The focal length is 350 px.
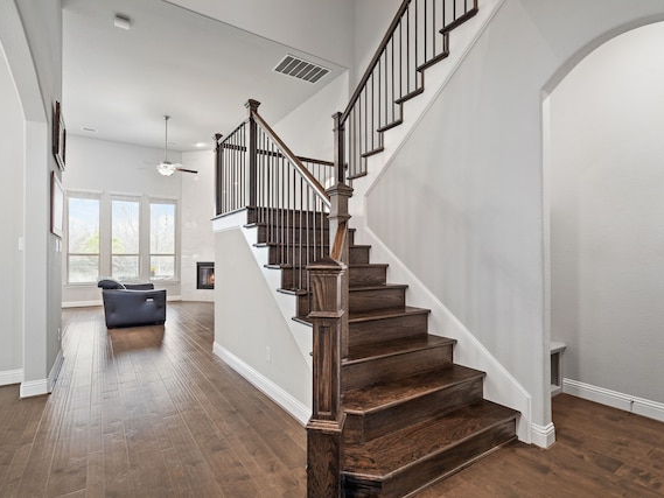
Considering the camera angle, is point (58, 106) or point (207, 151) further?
point (207, 151)

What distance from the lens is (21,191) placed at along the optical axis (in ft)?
11.5

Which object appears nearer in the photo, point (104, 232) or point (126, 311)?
point (126, 311)

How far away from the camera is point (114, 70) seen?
522 centimetres

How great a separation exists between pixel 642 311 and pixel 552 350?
2.23 feet

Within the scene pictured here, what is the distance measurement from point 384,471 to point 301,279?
57.6 inches

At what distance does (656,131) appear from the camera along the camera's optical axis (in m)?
2.59

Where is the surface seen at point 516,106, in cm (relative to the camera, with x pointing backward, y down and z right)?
(-242, -98, 126)

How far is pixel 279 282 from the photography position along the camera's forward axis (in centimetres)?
286

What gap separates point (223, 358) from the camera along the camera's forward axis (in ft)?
13.1

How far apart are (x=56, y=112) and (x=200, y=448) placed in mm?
3362

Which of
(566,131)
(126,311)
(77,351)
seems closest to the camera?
(566,131)

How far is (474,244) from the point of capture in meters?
2.67

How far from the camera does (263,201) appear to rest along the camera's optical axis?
360 cm

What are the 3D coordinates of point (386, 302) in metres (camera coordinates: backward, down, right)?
(-3.07, 0.47, 0.48)

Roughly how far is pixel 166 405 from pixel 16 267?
6.92ft

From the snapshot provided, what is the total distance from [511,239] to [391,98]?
2501 millimetres

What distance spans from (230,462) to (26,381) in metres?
2.19

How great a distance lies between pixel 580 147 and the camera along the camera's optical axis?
3.01 metres

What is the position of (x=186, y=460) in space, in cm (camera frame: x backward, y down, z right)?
(-208, 124, -86)

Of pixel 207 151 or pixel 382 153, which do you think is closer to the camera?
pixel 382 153

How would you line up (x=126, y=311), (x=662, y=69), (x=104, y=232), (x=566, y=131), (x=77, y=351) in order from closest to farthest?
(x=662, y=69) → (x=566, y=131) → (x=77, y=351) → (x=126, y=311) → (x=104, y=232)

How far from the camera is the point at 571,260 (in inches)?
121
